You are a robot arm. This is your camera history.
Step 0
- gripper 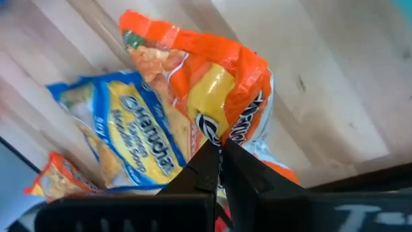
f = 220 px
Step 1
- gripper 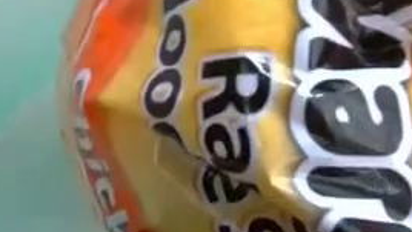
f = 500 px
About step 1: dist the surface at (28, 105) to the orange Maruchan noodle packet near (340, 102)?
Approx. 12.7 centimeters
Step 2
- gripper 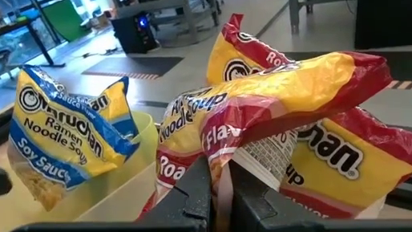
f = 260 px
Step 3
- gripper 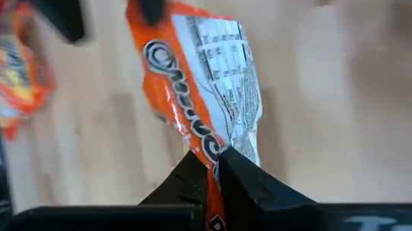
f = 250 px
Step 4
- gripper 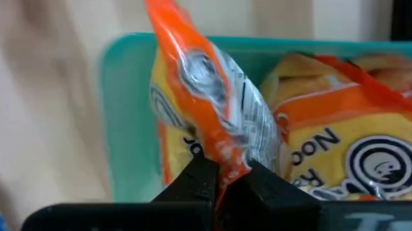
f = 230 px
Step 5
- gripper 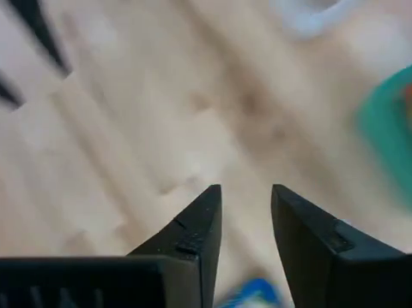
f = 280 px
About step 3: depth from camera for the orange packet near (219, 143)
Approx. 9.3 centimeters
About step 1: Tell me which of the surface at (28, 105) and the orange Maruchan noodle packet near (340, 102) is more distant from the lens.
The surface at (28, 105)
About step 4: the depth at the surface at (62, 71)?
Approx. 16.6 centimeters
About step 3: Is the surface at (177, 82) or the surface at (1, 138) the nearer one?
The surface at (177, 82)
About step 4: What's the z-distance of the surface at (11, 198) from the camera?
Approx. 19.8 centimeters
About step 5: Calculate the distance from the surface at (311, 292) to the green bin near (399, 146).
Approx. 22.0 centimeters
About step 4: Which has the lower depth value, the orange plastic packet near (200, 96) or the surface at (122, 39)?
The orange plastic packet near (200, 96)
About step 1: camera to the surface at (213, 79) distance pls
Approx. 6.4 centimeters
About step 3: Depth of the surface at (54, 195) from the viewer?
Approx. 31.1 centimeters
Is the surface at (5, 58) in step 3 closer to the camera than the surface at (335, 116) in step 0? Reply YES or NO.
NO
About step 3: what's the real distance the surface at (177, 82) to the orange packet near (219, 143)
Approx. 2.7 centimeters
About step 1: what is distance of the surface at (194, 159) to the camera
Approx. 6.7 centimeters
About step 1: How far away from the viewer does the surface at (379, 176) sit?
Approx. 6.1 centimeters
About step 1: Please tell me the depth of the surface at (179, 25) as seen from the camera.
Approx. 7.0 centimeters
